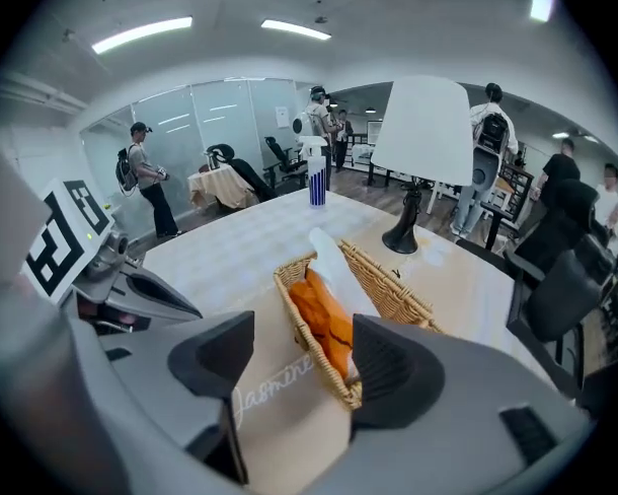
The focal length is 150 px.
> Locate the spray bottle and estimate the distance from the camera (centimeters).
column 317, row 183, 48.7cm
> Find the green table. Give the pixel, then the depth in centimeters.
not in the image
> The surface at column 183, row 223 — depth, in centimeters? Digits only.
230.1
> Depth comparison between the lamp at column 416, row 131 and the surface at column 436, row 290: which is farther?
surface at column 436, row 290
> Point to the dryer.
not in the image
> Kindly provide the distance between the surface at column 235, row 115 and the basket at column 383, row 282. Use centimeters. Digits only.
369.9
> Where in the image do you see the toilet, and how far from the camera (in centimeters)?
not found
